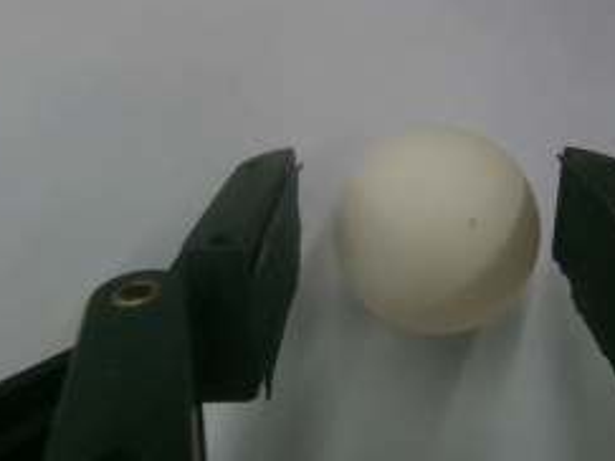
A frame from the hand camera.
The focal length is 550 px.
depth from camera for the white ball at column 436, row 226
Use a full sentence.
The white ball at column 436, row 226 has a depth from the camera of 7.8 centimetres.

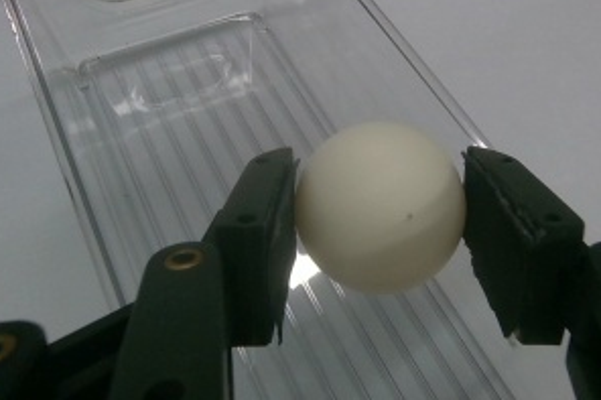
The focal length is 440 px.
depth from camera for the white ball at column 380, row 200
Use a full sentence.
The white ball at column 380, row 200 has a depth from the camera of 8.4 centimetres.

